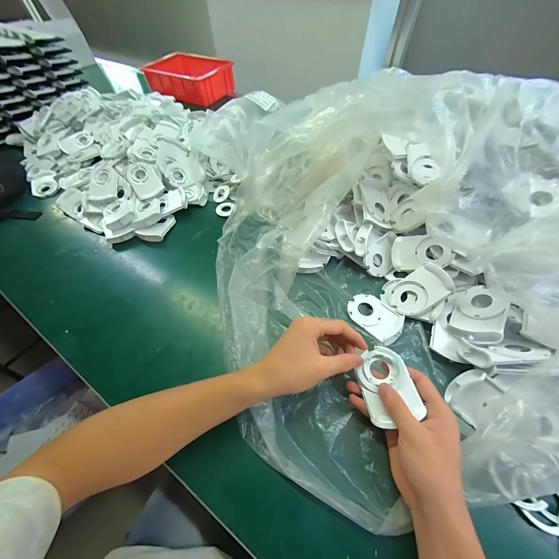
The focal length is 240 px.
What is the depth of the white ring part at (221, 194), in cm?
54.5
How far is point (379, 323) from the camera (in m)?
0.359
